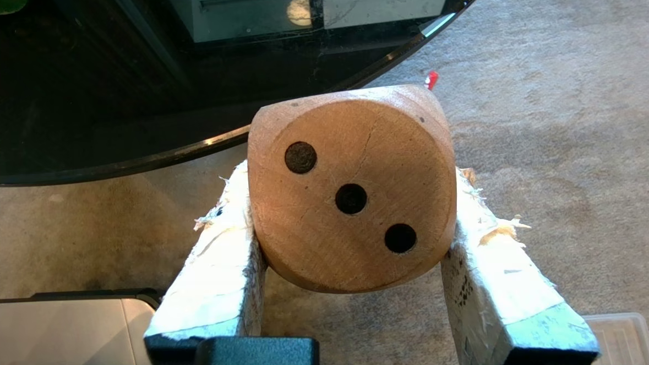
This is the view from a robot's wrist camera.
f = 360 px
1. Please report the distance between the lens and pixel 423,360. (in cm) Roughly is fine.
Depth: 59 cm.
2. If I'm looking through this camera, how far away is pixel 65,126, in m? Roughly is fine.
I'd estimate 0.25 m.
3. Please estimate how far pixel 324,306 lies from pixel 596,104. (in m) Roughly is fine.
Around 0.66 m.
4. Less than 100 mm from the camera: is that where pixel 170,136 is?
No
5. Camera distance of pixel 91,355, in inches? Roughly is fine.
I'd say 15 in.
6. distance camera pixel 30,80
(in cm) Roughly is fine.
Its depth is about 26 cm.
